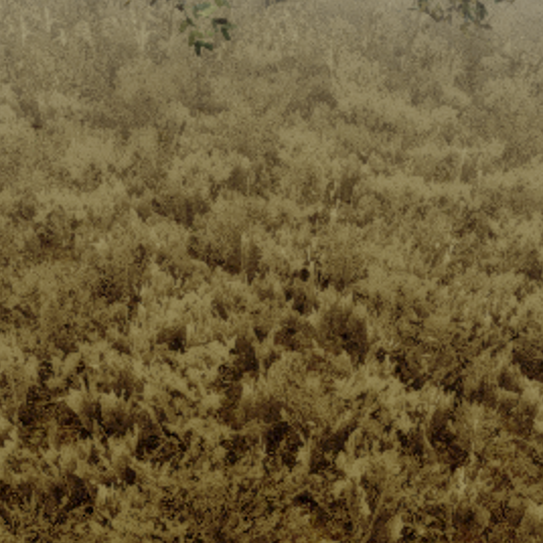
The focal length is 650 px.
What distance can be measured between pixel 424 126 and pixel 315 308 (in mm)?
3340

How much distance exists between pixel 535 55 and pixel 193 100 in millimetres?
5272

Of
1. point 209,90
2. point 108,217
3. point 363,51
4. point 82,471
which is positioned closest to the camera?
point 82,471

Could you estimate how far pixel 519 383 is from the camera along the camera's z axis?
4360 millimetres

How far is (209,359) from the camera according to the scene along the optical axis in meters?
4.40

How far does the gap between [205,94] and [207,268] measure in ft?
13.5

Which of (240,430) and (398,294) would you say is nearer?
(240,430)

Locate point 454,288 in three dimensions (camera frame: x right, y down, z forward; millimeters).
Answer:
(1492, 140, 5058)

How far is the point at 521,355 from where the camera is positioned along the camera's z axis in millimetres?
4821

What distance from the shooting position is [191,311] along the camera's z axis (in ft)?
15.5

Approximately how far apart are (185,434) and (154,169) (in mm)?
3190

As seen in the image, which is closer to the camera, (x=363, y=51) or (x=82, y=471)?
(x=82, y=471)

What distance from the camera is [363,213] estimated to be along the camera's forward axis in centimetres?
623

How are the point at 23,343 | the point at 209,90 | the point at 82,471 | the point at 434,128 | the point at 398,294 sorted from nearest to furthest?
the point at 82,471 < the point at 23,343 < the point at 398,294 < the point at 434,128 < the point at 209,90

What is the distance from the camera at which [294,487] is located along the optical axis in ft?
12.0

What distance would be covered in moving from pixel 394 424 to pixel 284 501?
0.83 m

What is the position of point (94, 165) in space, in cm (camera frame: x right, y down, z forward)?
(-161, -98, 670)

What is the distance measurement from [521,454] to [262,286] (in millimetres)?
2361

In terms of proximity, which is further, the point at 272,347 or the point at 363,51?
the point at 363,51

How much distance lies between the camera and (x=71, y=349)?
178 inches

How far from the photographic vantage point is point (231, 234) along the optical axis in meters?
5.70

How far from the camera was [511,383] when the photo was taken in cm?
444

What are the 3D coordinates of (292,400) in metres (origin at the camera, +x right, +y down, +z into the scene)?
(0.15, 0.80, 3.99)
